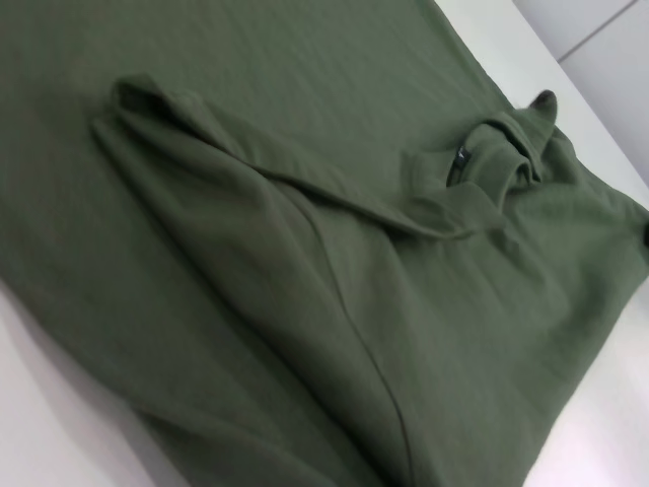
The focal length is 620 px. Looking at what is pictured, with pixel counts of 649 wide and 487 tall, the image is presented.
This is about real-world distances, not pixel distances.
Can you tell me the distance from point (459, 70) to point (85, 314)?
45.1 cm

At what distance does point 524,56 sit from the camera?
29.47 inches

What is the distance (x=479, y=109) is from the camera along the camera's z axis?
544mm

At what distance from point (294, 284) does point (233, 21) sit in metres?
0.178

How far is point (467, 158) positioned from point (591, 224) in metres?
0.175

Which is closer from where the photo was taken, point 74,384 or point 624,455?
point 74,384

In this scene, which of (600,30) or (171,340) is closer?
(171,340)

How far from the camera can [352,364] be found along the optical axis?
26.4 centimetres

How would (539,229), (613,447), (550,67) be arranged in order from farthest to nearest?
1. (550,67)
2. (539,229)
3. (613,447)

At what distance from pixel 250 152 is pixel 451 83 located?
0.943ft

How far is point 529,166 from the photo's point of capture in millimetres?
527

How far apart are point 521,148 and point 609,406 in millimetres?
222

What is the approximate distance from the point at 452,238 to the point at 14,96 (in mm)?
275

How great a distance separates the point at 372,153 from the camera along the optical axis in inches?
15.29

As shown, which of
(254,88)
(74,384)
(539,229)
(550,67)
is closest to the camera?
(74,384)

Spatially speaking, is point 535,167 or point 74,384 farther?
point 535,167

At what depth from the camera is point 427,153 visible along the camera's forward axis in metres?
0.437

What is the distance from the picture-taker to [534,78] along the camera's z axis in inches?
28.46

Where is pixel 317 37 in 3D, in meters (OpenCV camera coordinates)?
(0.000, -0.141, 0.416)

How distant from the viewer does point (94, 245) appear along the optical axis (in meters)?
0.226

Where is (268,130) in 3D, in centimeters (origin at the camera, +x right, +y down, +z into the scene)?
(-2.6, -6.2, 32.8)

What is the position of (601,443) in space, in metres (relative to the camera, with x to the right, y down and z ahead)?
(0.188, 0.130, 0.415)

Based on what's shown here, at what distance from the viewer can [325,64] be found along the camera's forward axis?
404mm
